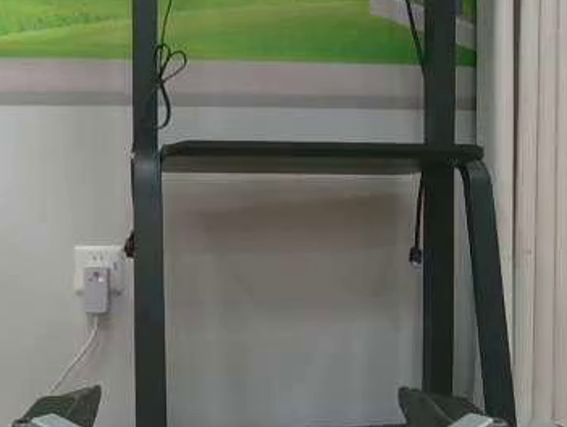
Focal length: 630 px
camera depth of the spot at (109, 419): 1.122 m.
distance from camera to the spot at (548, 342): 1.146 m.
the spot at (212, 7) depth value: 1.173 m.
the spot at (172, 324) distance from lens: 1.153 m.
estimated 3D distance, the spot at (109, 419) to the spot at (393, 291): 0.593 m.
viewer distance to the spot at (393, 291): 1.246 m.
the spot at (92, 350) observed depth: 1.121 m.
the spot at (52, 304) distance to camera: 1.108 m.
